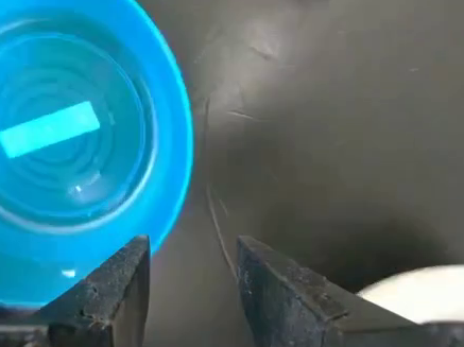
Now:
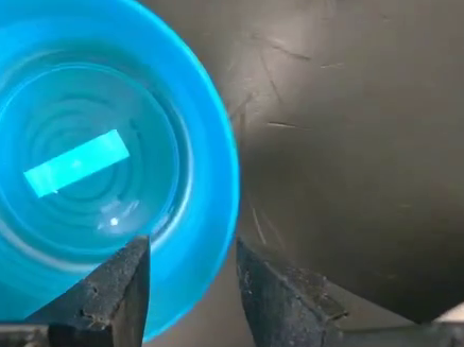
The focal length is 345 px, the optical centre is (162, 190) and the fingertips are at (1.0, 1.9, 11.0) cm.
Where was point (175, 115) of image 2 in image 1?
[146, 94]
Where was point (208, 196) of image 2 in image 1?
[166, 173]
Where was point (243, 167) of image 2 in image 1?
[200, 150]
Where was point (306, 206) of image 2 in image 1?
[257, 194]
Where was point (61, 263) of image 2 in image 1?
[28, 224]
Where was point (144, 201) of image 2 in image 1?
[110, 171]
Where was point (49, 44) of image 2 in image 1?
[32, 12]
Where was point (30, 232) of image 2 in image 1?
out of view
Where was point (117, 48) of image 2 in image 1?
[96, 26]
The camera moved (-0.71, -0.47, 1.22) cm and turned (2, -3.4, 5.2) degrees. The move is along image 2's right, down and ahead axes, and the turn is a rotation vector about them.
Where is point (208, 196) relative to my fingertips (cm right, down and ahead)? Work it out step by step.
Same point in image 1: (166, 173)
Lens distortion: small
Without the rotation = (166, 173) rotated by (-2, 3.4, -5.2) degrees = (185, 184)
Parallax in x = 185 - 208 = -23 px
Pixels from centre = 185 - 162 = 23 px
Depth = (focal length * move right - pixels from centre * move ahead) / parallax = (345 * (-0.71) - 23 * 1.22) / (-23) = (-244.95 - 28.06) / (-23) = -273.01 / (-23) = 11.9 cm
Right of the camera = (x - centre x) * depth / focal length = (208 - 162) * 11.9 / 345 = 1.6 cm
Down from the camera = (y - centre y) * depth / focal length = (196 - 190) * 11.9 / 345 = 0.2 cm
Offset = (right, down, depth) - fingertips = (1.6, 0.2, 11.9) - (1.0, 1.9, 11.0) = (0.6, -1.7, 0.9) cm
Is that point where the fingertips would close? maybe
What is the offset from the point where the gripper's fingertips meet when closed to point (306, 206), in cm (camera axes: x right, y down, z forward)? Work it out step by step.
Same point in image 1: (257, 194)
Lens distortion: small
Without the rotation = (257, 194) rotated by (-2, 3.4, -5.2) degrees = (280, 196)
Parallax in x = 280 - 306 = -26 px
Pixels from centre = 280 - 162 = 118 px
Depth = (focal length * move right - pixels from centre * move ahead) / parallax = (345 * (-0.71) - 118 * 1.22) / (-26) = (-244.95 - 143.96) / (-26) = -388.91 / (-26) = 15.0 cm
Right of the camera = (x - centre x) * depth / focal length = (306 - 162) * 15.0 / 345 = 6.3 cm
Down from the camera = (y - centre y) * depth / focal length = (206 - 190) * 15.0 / 345 = 0.7 cm
Offset = (right, down, depth) - fingertips = (6.3, 0.7, 15.0) - (1.0, 1.9, 11.0) = (5.3, -1.2, 4.0) cm
Is that point where the fingertips would close? no
